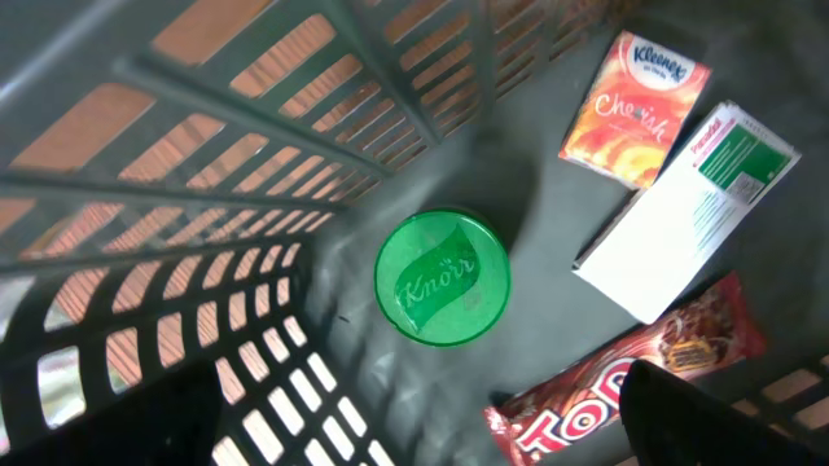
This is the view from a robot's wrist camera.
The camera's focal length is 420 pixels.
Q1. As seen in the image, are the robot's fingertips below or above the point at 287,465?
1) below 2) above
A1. 2)

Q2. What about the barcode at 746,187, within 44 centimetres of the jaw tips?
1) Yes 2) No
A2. 1)

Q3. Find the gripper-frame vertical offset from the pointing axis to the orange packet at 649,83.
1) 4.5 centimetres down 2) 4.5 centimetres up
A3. 2)

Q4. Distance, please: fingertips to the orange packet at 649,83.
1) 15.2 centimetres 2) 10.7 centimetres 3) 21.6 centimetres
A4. 3)

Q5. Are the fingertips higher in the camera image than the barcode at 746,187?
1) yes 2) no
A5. 2)

